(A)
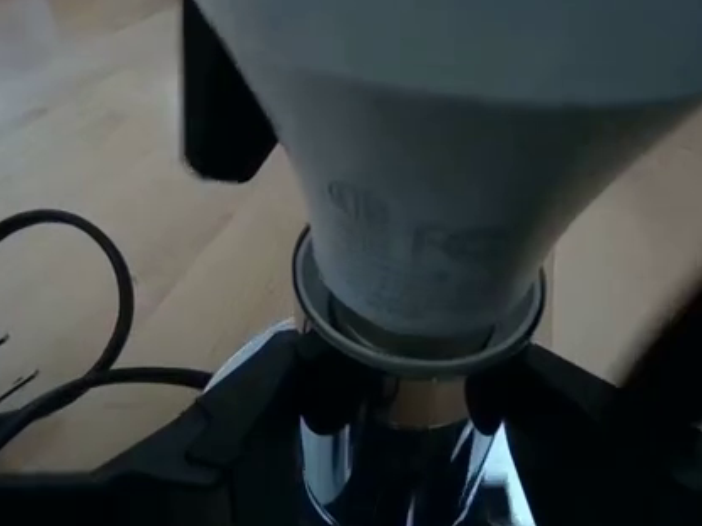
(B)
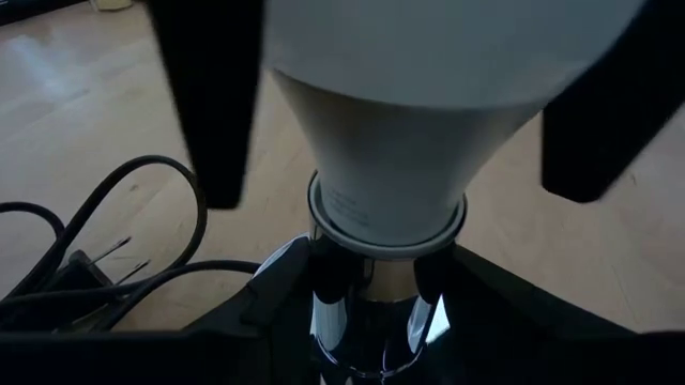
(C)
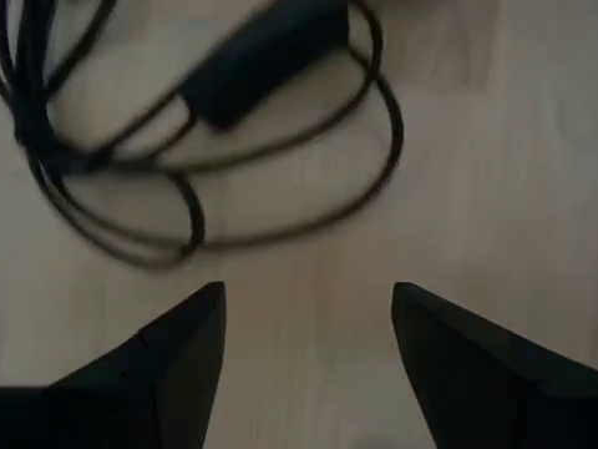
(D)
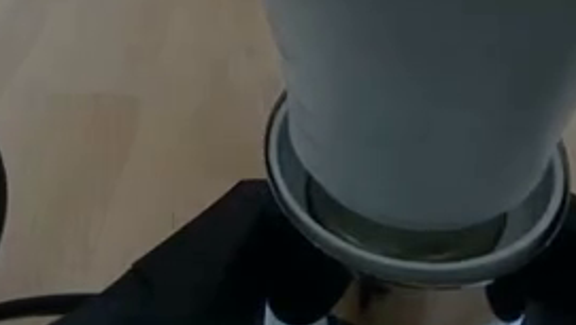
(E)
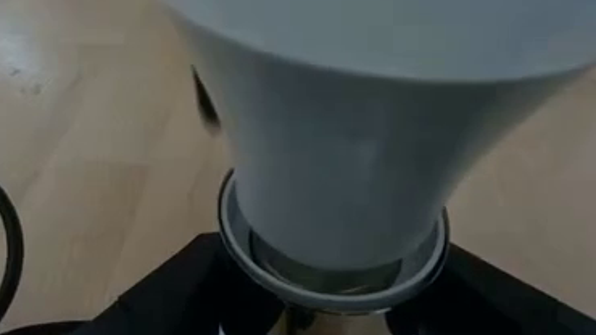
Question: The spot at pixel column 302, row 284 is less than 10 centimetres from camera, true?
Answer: yes

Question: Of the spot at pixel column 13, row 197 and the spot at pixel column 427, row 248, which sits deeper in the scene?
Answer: the spot at pixel column 13, row 197

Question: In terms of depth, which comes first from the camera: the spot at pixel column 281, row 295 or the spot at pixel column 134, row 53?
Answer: the spot at pixel column 281, row 295

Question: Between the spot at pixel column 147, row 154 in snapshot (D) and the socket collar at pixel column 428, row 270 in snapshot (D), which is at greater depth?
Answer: the spot at pixel column 147, row 154 in snapshot (D)

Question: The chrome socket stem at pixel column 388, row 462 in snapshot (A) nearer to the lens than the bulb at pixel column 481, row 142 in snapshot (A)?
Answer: no

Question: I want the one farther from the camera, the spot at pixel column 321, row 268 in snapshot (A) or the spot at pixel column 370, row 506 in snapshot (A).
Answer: the spot at pixel column 370, row 506 in snapshot (A)

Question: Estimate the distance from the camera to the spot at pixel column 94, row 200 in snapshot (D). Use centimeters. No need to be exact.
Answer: 18 centimetres

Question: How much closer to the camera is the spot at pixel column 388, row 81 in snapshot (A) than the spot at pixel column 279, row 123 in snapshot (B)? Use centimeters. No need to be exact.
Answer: 21 centimetres

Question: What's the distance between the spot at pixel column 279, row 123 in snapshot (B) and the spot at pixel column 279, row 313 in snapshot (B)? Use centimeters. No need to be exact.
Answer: 21 centimetres

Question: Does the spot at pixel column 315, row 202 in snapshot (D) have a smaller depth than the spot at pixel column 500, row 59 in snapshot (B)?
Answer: no

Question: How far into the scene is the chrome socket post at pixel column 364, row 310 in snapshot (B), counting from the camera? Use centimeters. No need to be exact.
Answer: 9 centimetres

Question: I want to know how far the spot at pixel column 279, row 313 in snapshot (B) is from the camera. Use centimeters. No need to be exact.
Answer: 6 centimetres

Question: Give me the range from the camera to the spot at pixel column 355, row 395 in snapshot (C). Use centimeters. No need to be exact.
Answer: 14 centimetres

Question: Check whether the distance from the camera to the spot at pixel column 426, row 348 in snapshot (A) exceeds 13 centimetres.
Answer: no

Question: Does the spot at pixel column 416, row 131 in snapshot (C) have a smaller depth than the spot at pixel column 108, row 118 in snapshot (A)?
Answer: yes

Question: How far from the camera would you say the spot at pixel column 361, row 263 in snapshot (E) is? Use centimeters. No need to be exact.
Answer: 8 centimetres

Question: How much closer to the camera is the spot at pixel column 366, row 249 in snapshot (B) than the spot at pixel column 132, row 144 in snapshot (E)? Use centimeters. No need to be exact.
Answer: 14 centimetres

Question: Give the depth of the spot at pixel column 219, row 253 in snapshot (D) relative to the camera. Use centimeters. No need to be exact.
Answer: 8 centimetres

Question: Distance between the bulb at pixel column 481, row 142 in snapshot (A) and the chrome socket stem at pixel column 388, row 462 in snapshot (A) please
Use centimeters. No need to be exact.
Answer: 7 centimetres

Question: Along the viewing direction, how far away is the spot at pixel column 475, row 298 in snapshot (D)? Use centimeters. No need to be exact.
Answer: 9 centimetres

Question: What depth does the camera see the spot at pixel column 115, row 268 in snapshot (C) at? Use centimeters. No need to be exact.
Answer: 15 centimetres

